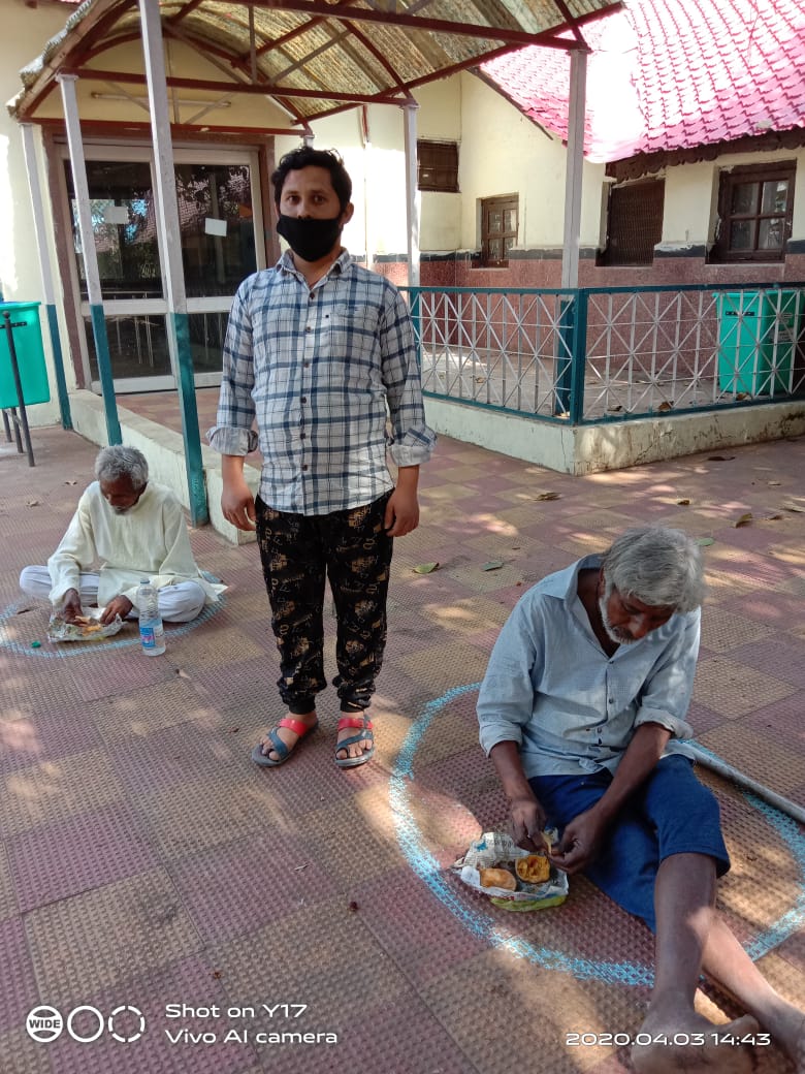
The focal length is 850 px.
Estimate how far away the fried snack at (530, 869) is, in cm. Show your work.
Endpoints: (514, 868), (551, 868)
Actual size ≈ 10.0 cm
Apparent size = 551 - 514 = 37 px
Depth = focal length × actual size / apparent size = 850 × 10.0 / 37 = 229.7 cm
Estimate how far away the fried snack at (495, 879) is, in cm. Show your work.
Endpoints: (479, 875), (516, 880)
Actual size ≈ 10.3 cm
Apparent size = √((516 - 479)² + (880 - 875)²) = 37 px
Depth = focal length × actual size / apparent size = 850 × 10.3 / 37 = 236.6 cm
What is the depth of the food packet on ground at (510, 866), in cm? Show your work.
Endpoints: (470, 844), (560, 905)
Actual size ≈ 29.8 cm
Apparent size = √((560 - 470)² + (905 - 844)²) = 109 px
Depth = focal length × actual size / apparent size = 850 × 29.8 / 109 = 232.4 cm
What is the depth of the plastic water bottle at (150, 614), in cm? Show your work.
Endpoints: (146, 580), (154, 656)
Actual size ≈ 34.7 cm
Apparent size = √((154 - 146)² + (656 - 580)²) = 76 px
Depth = focal length × actual size / apparent size = 850 × 34.7 / 76 = 388.1 cm
